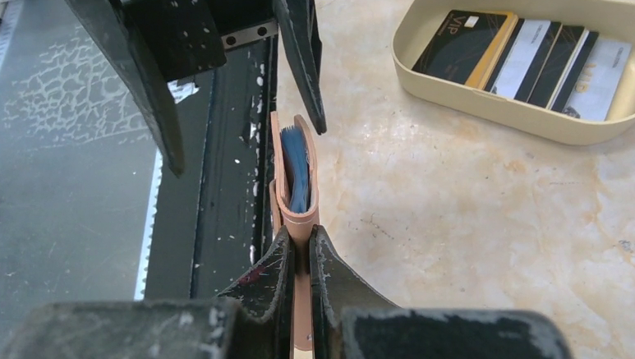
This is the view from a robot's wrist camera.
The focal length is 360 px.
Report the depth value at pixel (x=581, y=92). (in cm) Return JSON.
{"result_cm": 27.0}
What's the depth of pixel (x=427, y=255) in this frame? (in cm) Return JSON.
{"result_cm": 27.8}
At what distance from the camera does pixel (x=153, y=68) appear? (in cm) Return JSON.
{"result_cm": 17.6}
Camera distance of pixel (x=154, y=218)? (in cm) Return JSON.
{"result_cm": 36.7}
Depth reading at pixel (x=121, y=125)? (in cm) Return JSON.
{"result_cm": 43.0}
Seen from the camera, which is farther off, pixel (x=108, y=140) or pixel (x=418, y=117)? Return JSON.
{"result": "pixel (x=108, y=140)"}
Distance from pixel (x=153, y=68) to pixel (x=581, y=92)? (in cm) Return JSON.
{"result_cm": 29.8}
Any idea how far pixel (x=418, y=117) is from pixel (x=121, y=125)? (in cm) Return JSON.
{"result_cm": 34.8}
